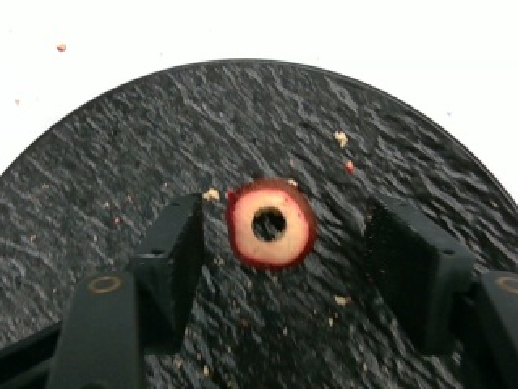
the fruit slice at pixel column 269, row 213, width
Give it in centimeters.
Probably around 2.7 centimeters.
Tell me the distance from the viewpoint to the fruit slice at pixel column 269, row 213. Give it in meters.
The fruit slice at pixel column 269, row 213 sits about 0.112 meters away.
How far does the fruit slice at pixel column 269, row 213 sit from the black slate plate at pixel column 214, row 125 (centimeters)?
Around 4.1 centimeters.
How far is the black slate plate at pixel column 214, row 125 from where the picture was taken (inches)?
Depth: 5.1 inches.
